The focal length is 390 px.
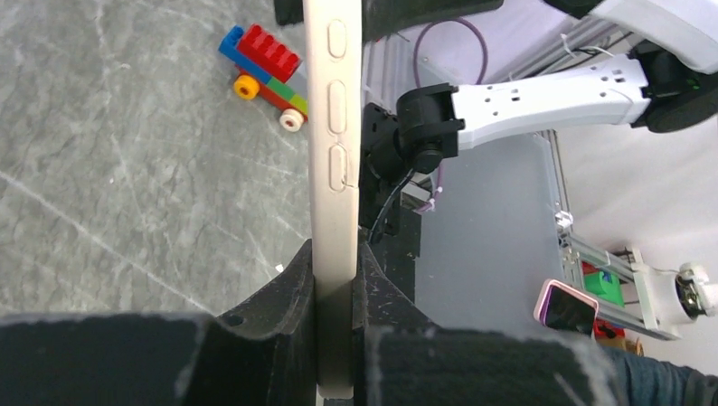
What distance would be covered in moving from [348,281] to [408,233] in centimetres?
45.1

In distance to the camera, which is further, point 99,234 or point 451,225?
point 451,225

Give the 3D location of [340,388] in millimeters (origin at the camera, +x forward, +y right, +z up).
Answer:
(110, -5, -53)

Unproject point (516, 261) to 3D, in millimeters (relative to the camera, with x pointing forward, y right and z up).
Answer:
(683, 276, -103)

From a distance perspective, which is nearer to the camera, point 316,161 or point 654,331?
point 316,161

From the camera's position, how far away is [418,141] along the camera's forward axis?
44.4 cm

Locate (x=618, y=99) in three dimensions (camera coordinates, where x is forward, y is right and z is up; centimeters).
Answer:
(39.5, 26.4, 10.6)

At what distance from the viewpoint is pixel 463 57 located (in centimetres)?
73.6

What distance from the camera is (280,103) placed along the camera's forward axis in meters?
0.479

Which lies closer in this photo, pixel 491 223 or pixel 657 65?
pixel 657 65

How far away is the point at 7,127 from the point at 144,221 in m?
0.131

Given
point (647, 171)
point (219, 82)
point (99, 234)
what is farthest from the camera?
point (647, 171)

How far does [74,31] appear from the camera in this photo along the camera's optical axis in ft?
1.253

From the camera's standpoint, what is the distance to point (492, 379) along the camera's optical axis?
3.1cm

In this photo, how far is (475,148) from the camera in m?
0.729

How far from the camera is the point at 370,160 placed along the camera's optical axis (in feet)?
1.719

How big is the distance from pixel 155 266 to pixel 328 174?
0.322 metres

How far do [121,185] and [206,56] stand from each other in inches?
7.56

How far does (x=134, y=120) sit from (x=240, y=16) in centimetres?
21.8

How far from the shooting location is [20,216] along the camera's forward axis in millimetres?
308

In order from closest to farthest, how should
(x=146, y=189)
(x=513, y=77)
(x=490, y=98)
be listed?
(x=146, y=189) → (x=490, y=98) → (x=513, y=77)

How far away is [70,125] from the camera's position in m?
0.352

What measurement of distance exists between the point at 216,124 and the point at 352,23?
391 mm
